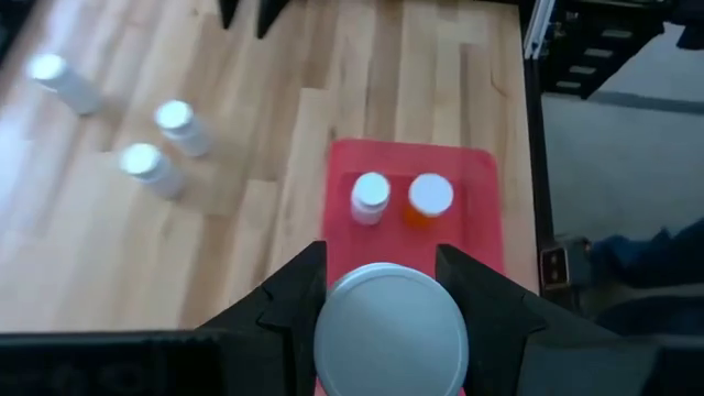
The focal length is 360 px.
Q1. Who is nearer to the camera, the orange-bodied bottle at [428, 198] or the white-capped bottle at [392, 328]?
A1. The white-capped bottle.

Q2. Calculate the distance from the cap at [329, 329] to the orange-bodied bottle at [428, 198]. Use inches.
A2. 12.0 inches.

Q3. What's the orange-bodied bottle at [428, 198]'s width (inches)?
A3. 1.8 inches.

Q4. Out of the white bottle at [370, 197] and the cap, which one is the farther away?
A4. The white bottle.

